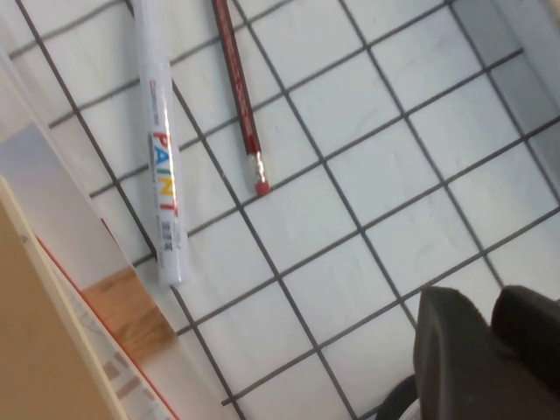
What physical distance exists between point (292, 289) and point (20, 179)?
0.140 m

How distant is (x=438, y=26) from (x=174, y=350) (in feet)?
0.680

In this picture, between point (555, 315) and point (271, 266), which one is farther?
point (271, 266)

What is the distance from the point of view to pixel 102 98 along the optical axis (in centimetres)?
26.3

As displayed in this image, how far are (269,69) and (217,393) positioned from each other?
16.1 centimetres

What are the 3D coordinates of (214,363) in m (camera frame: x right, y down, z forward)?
(-0.029, 0.070, 0.255)

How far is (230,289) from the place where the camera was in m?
0.260

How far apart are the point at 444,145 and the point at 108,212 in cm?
17.0

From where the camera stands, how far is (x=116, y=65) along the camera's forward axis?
265 millimetres

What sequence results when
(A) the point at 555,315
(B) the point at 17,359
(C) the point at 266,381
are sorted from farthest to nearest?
(C) the point at 266,381 → (B) the point at 17,359 → (A) the point at 555,315

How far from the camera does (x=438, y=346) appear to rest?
82 mm

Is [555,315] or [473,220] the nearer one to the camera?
[555,315]

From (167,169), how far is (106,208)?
0.039 metres

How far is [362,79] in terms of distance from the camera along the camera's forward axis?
269mm

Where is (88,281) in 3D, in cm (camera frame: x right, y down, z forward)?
(-8.8, 3.0, 25.1)

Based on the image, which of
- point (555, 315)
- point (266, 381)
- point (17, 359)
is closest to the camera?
point (555, 315)

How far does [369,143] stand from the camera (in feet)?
0.876

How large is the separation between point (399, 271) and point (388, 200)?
3.6 cm

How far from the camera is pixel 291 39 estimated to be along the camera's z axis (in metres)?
0.269

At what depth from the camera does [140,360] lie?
9.82 inches

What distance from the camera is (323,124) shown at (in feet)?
0.876

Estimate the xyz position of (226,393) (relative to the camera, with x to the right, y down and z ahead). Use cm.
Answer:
(-2.3, 8.5, 25.6)

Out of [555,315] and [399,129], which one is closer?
[555,315]
